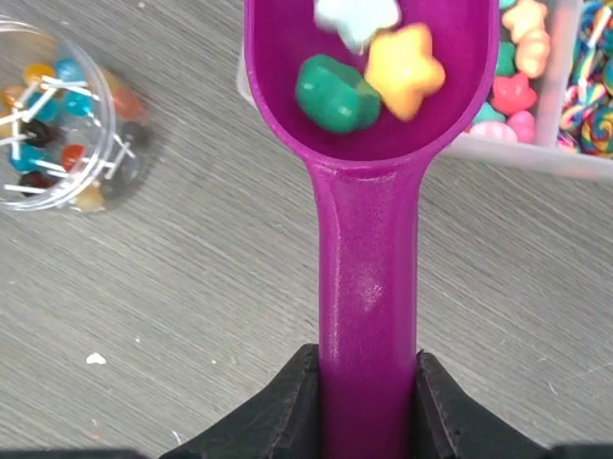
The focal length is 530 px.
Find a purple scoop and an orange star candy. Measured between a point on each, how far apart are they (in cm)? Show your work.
Purple scoop: pixel (369, 164), depth ≈ 11.3 cm
Orange star candy: pixel (406, 76), depth ≈ 12.6 cm
Gap in the image plane ≈ 2.6 cm
Depth gap = 12.6 − 11.3 = 1.3 cm
Straight-line distance = √(gap in the image plane² + depth gap²) = √(2.6² + 1.3²) = 2.9 cm
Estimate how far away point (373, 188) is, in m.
0.116
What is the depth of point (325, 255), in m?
0.119
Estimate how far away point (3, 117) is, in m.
0.285
